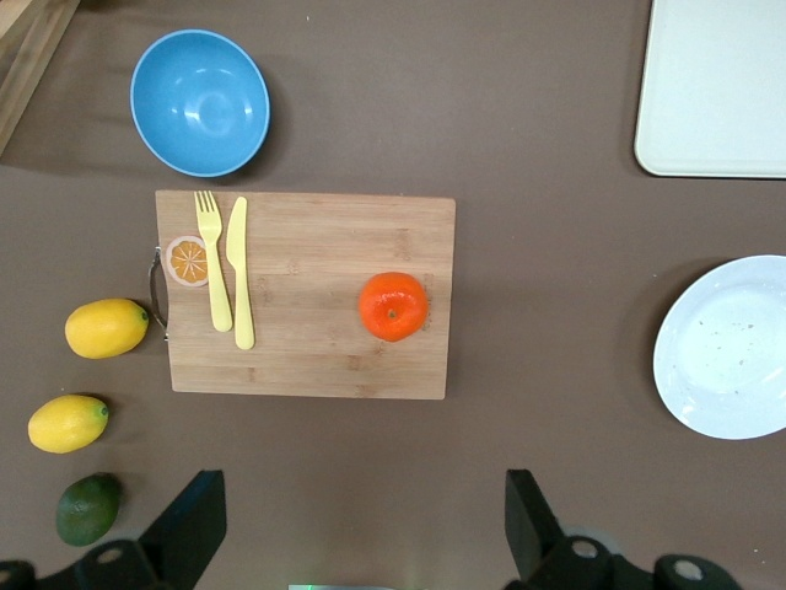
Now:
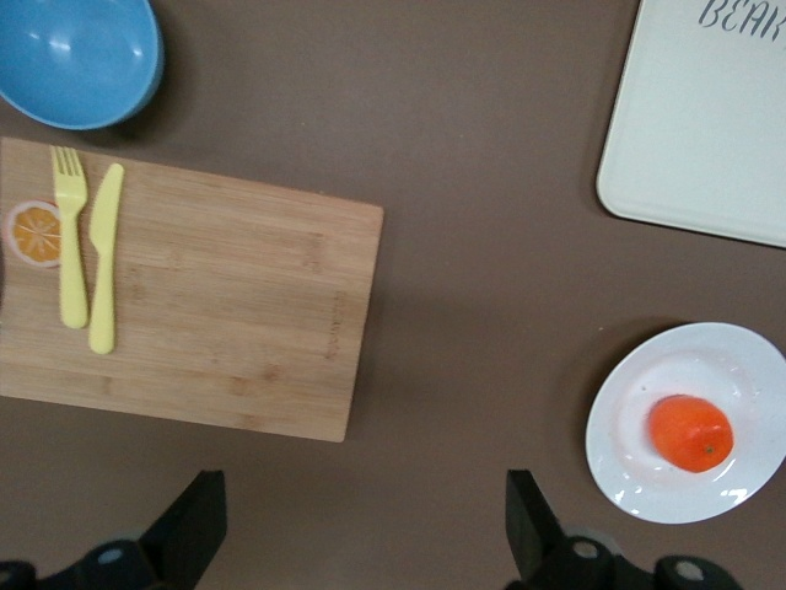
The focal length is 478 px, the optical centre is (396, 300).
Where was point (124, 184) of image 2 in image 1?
[248, 212]
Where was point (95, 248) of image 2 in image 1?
[232, 266]
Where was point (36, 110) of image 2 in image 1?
[184, 166]
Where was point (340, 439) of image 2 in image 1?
[442, 396]
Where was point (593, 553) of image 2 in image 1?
on the gripper
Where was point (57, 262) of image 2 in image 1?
[205, 281]
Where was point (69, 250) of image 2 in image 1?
[213, 270]
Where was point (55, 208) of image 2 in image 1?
[200, 239]
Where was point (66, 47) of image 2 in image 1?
[196, 114]
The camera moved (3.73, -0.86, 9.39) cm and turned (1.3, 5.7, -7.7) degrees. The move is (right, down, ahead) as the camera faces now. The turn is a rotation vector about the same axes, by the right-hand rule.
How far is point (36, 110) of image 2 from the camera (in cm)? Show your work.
Match in image 1: (184, 166)
Lens distortion: small
Corrected for the turn = (184, 166) rotated by (-1.3, -5.7, 7.7) degrees = (147, 140)
Parallax in x = 147 - 36 = 111 px
Pixels from centre = 147 - 396 = -249 px
Depth = (focal length * move right - pixels from centre * move ahead) / parallax = (478 * 3.73 - (-249) * 9.39) / 111 = (1782.94 - (-2338.11)) / 111 = 4121.05 / 111 = 37.1 cm
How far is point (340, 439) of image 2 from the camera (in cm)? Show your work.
Match in image 1: (442, 396)
Lens distortion: small
Corrected for the turn = (442, 396) rotated by (-1.3, -5.7, 7.7) degrees = (381, 409)
Parallax in x = 381 - 340 = 41 px
Pixels from centre = 381 - 396 = -15 px
Depth = (focal length * move right - pixels from centre * move ahead) / parallax = (478 * 3.73 - (-15) * 9.39) / 41 = (1782.94 - (-140.85)) / 41 = 1923.79 / 41 = 46.9 cm
